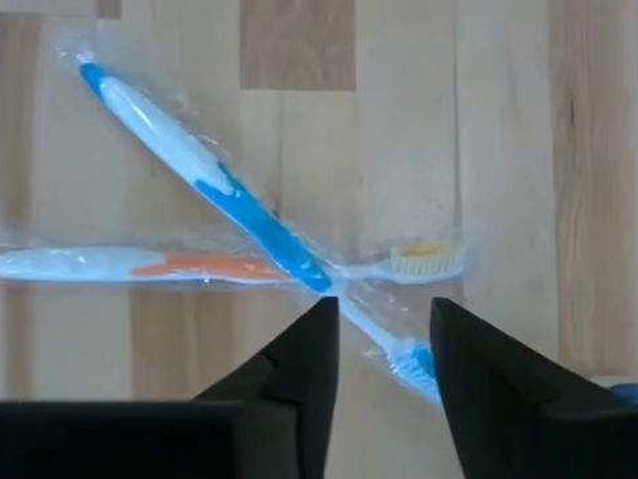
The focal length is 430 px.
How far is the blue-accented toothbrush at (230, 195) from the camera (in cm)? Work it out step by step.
Actual size ≈ 12.3 cm
Edge pixels: (84, 63), (330, 286)
Size in pixels = √((330 − 84)² + (286 − 63)²) = 332 px
Distance = focal length × actual size / size in pixels = 430 × 12.3 / 332 = 15.9 cm
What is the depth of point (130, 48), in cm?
16.3
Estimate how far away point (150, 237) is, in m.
0.16
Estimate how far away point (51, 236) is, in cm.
15.8
